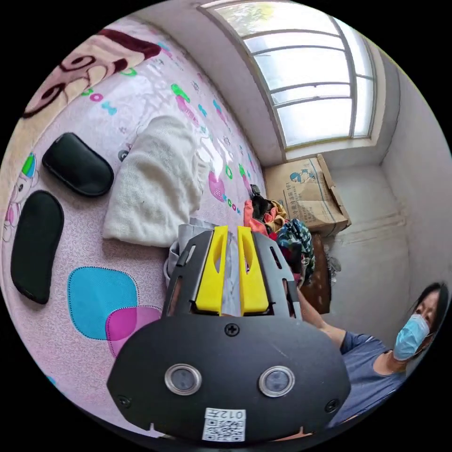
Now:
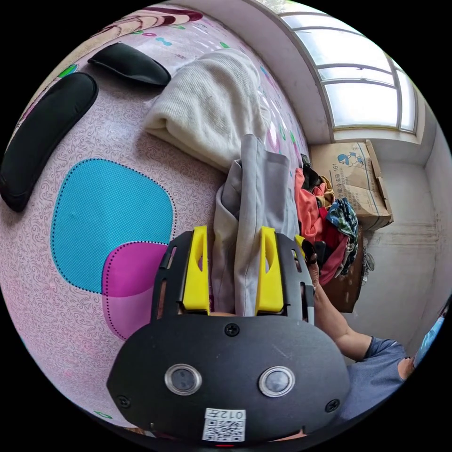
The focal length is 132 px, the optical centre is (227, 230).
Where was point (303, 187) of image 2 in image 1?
[253, 217]
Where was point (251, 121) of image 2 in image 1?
[185, 194]
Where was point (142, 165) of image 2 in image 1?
[110, 263]
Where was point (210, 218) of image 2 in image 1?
[161, 283]
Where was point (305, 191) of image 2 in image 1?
[254, 221]
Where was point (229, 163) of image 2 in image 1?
[167, 244]
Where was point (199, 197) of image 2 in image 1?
[150, 271]
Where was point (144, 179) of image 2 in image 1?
[113, 272]
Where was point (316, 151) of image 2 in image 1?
[270, 172]
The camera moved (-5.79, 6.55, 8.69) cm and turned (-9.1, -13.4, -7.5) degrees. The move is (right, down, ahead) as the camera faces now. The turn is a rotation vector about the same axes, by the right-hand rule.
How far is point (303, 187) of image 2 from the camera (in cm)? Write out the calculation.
In image 1: (253, 217)
Lens distortion: too large to triangulate
Depth by eye ~ 66.1 cm
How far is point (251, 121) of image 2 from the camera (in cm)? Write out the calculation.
In image 1: (185, 194)
Lens distortion: too large to triangulate
Depth by eye ~ 19.1 cm
